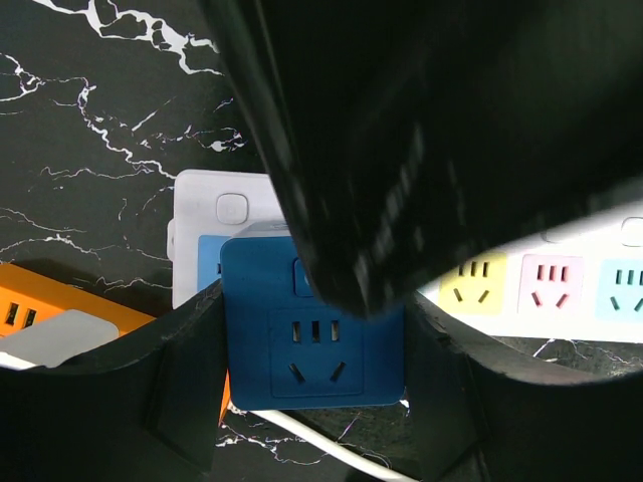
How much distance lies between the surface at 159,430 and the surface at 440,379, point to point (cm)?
6.5 centimeters
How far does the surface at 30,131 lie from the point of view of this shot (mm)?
223 millimeters
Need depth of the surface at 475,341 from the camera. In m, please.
0.092 meters
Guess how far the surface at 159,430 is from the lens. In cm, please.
7.7 centimeters
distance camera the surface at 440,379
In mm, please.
98 millimeters
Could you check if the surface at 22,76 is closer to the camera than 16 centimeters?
no
